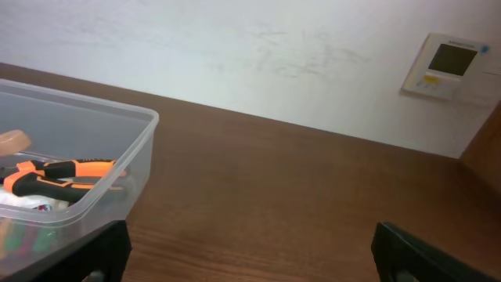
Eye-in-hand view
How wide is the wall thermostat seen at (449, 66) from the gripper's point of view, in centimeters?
~13.4 cm.
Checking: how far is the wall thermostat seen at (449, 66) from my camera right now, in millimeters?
~535 mm.
